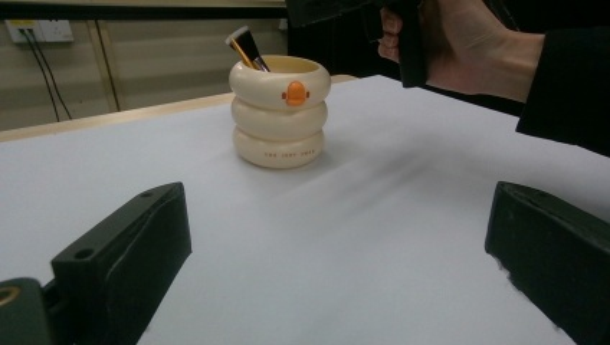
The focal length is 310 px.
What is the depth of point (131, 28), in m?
1.31
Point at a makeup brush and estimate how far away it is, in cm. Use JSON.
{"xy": [240, 39], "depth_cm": 30.3}
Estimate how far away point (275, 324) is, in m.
0.18
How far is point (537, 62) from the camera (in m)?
0.25
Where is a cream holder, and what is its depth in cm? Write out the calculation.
Position in the image: (278, 105)
Edge pixels: (232, 112), (327, 112)
Size in the image = 327 − 232 = 95 px
True size ≈ 9.6 cm
Distance = focal length × true size ÷ size in the image = 310 × 9.6 ÷ 95 = 31.3 cm
